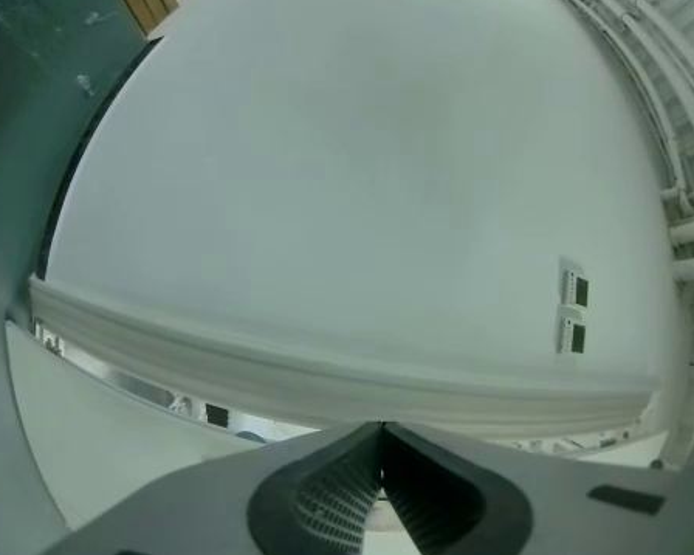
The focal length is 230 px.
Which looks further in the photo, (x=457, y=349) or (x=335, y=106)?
(x=335, y=106)

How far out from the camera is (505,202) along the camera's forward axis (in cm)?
50.5

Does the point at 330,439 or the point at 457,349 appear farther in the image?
the point at 457,349

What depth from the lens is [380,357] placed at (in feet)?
1.479

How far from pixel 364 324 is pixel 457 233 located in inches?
11.49

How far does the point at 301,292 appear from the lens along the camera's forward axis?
18.66 inches

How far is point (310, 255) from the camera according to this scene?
1.593 feet

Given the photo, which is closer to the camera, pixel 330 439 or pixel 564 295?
pixel 330 439

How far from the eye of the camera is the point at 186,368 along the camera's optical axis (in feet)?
1.412

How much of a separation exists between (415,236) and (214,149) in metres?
0.537

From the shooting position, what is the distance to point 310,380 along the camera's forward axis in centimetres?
43.7

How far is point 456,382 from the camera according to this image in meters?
0.436

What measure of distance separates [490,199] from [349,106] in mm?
426

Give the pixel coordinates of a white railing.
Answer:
(685, 76)

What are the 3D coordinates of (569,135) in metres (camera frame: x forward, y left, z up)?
(0.561, -0.758, 0.540)

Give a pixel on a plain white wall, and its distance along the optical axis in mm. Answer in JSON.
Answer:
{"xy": [344, 171], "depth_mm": 515}

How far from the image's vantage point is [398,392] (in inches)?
17.06

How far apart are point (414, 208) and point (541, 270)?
36.4cm

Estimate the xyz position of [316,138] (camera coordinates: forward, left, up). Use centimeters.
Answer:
(53.1, 7.7, 33.2)
